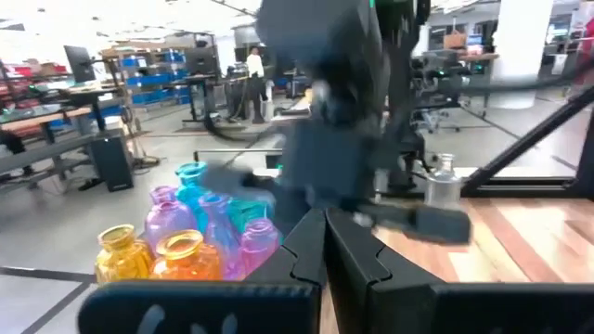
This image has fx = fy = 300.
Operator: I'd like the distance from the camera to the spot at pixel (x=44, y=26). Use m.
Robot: Somewhere near 4.271 meters.
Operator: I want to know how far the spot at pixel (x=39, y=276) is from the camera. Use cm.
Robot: The spot at pixel (x=39, y=276) sits about 192.2 centimeters away.
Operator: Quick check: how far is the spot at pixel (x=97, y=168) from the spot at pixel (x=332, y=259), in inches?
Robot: roughly 150.3 inches
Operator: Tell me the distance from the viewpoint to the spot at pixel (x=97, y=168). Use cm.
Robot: Somewhere near 321.9 centimeters.
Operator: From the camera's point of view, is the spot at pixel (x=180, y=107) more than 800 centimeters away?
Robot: no
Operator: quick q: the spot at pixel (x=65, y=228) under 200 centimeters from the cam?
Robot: no
